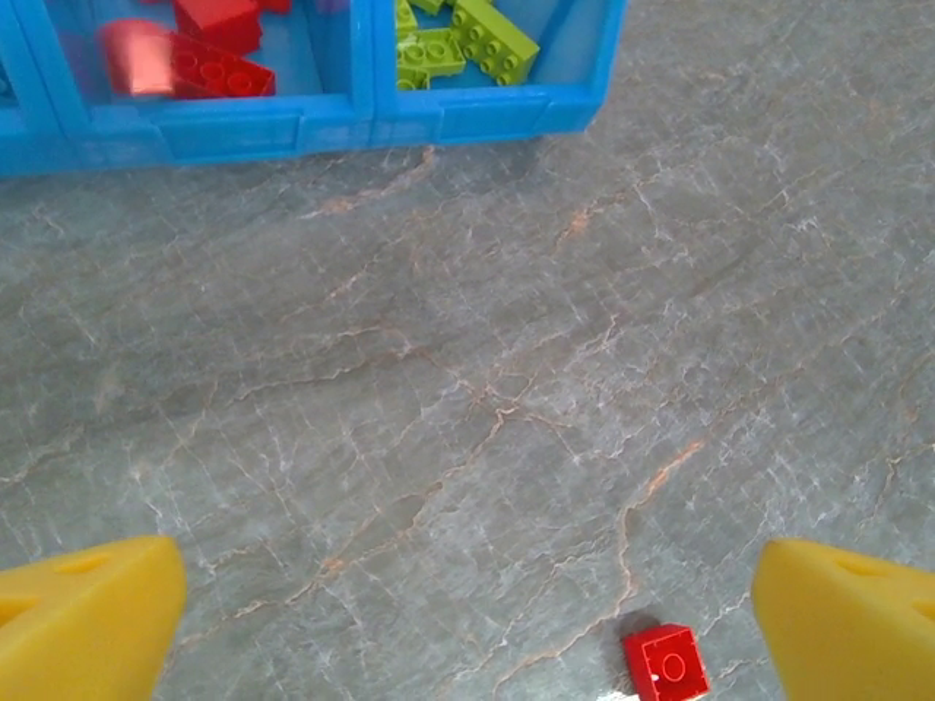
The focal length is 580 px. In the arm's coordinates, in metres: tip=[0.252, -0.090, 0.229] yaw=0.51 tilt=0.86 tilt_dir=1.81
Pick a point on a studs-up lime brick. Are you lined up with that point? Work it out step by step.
Studs-up lime brick: pixel (427, 50)
Spot straight below the gripper: (346, 571)
Error right in the image ≈ 0.030 m
Error up in the image ≈ 0.336 m
Image right, in the arm's axes = (cos(yaw), sin(yaw)) = (cos(0.51), sin(0.51)) = (0.873, 0.488)
Image up, in the arm's axes = (-sin(yaw), cos(yaw)) = (-0.488, 0.873)
Move = error right × image right + error up × image up = 0.030 × (0.873, 0.488) + 0.336 × (-0.488, 0.873) = (-0.138, 0.308) m
New position = tip + move = (0.252, -0.090) + (-0.138, 0.308) = (0.114, 0.218) m
Length of the move = √((-0.138)² + 0.308²) = 0.338 m
Lined up (within 0.02 m)? 0.338 ≥ 0.02, so no
